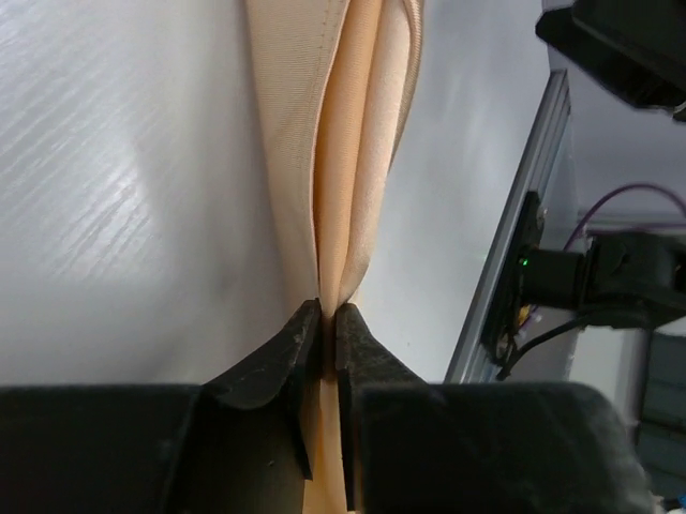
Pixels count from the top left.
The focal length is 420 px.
Q: how far is the spot at pixel (379, 64) from the spot at pixel (132, 180) in real life
Report lengths in inches. Digits only.
A: 3.4
Q: The spot at pixel (81, 33) and the spot at pixel (379, 64): which is further from the camera?
A: spot at pixel (379, 64)
Q: Give me the depth of the spot at pixel (132, 180). Report lengths in inches. Digits only.
A: 5.0
Q: Is the spot at pixel (436, 139) further away from the camera than the spot at pixel (40, 372)? (Y/N)
A: Y
